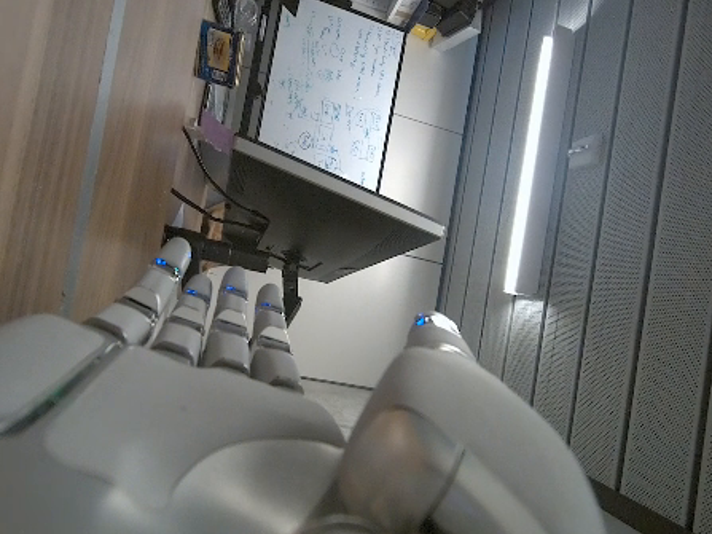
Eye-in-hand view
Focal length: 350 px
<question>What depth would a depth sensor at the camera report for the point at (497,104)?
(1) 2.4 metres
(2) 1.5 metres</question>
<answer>1</answer>
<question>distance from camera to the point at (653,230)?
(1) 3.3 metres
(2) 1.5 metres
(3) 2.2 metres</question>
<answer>2</answer>
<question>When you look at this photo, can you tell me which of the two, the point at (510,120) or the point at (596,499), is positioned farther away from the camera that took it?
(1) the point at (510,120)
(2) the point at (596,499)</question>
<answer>1</answer>
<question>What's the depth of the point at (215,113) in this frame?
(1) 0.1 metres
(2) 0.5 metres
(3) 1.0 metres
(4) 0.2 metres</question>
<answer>3</answer>
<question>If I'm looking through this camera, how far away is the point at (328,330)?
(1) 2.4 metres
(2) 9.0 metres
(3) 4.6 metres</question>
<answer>1</answer>
